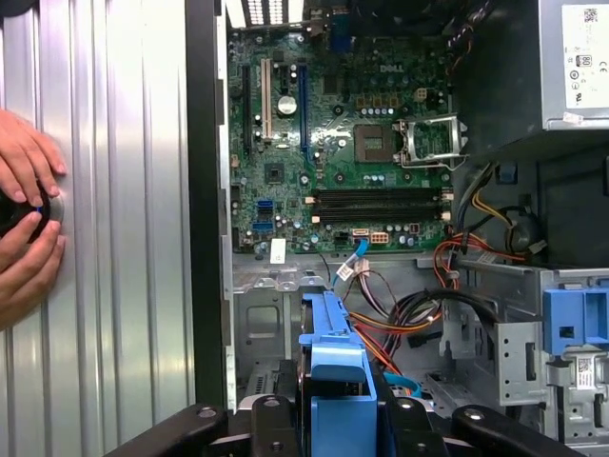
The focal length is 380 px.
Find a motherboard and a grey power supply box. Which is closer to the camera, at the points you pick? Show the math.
Motherboard: pixel (322, 105), depth ≈ 41.1 cm
Grey power supply box: pixel (531, 80), depth ≈ 28.8 cm
Depths: 28.8 < 41.1
Closer to the camera: grey power supply box
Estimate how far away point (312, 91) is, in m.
0.410
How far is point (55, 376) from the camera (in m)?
0.416
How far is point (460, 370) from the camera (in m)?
0.411
